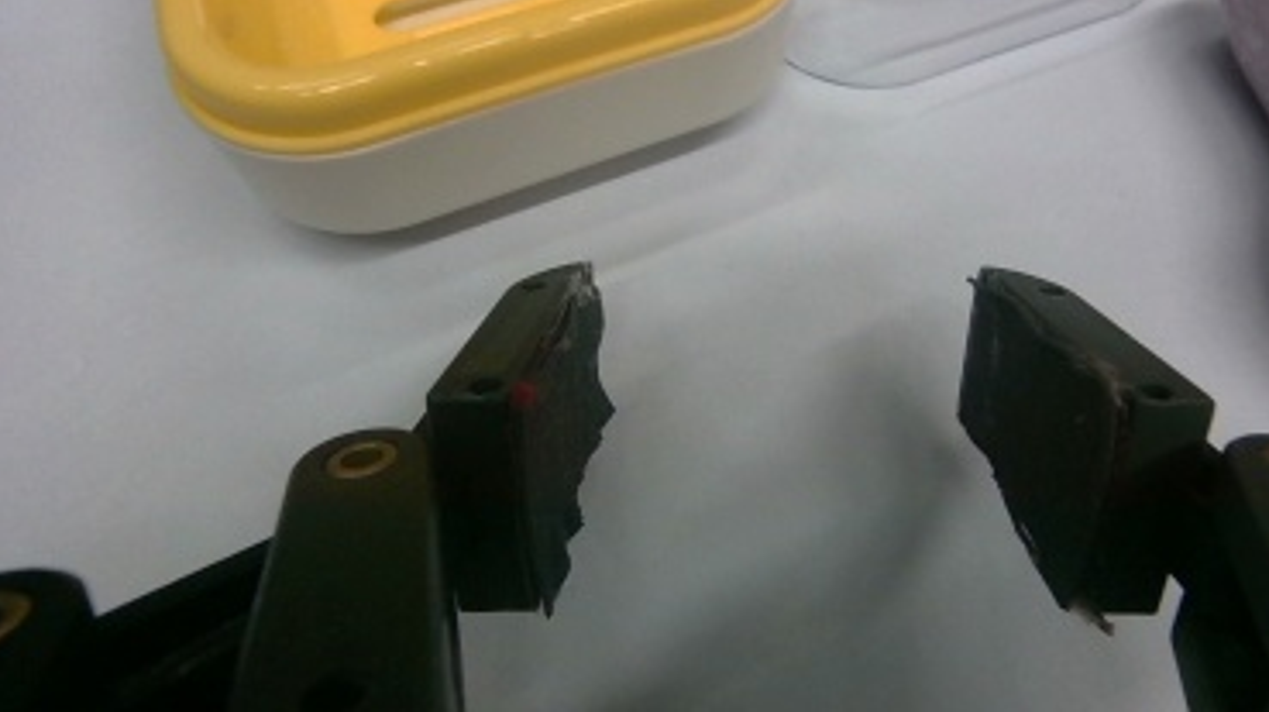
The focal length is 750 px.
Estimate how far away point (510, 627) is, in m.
0.099
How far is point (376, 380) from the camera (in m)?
0.115
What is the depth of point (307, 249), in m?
0.126
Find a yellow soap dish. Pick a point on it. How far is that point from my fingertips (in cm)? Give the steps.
Where the fingertips would meet: pixel (779, 349), depth ≈ 11.4 cm
Yellow soap dish: pixel (452, 29), depth ≈ 9.7 cm
Forward = object depth − fingertip depth = 9.7 − 11.4 = -1.7 cm
Right of the fingertips ≈ -4.4 cm
Down from the fingertips ≈ -4.3 cm
Total distance = √(forward² + right² + down²) = √((-1.7)² + (-4.4)² + (-4.3)²) = 6.4 cm
